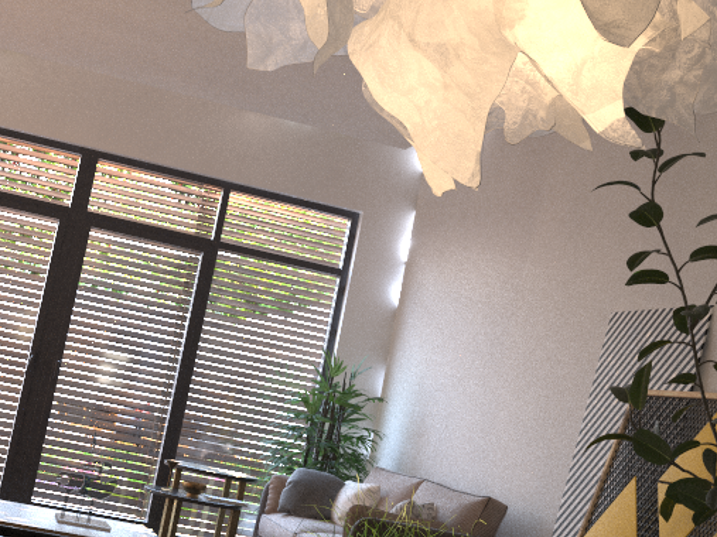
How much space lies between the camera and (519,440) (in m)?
7.60

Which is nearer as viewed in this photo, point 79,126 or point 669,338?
point 669,338

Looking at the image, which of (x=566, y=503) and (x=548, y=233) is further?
(x=548, y=233)

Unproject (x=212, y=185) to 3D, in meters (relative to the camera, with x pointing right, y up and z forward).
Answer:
(-1.19, 0.67, 10.16)

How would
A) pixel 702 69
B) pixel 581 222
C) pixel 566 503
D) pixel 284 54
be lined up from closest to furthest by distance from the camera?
1. pixel 702 69
2. pixel 284 54
3. pixel 566 503
4. pixel 581 222

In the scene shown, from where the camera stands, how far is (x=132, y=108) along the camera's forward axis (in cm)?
990

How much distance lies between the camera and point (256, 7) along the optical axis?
193cm

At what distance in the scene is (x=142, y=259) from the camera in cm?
1001

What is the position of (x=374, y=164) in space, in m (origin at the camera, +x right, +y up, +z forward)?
(0.12, 0.86, 10.45)

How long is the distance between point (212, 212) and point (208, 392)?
4.81ft

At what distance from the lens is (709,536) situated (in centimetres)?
556

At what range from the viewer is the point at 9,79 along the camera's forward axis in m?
9.63

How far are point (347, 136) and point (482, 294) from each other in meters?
2.34

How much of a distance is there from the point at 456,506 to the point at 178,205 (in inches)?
158

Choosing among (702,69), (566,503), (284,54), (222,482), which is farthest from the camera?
(222,482)

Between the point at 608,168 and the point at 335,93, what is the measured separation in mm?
2331

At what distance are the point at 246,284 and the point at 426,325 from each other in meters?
1.59

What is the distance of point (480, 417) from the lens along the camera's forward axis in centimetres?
826

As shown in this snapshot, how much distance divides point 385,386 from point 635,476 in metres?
4.45

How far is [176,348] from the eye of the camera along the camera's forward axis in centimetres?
1004

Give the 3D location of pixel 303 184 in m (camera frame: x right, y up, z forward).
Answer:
(-0.45, 0.69, 10.26)

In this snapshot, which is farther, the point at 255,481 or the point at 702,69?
the point at 255,481

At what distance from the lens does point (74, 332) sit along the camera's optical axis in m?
9.81
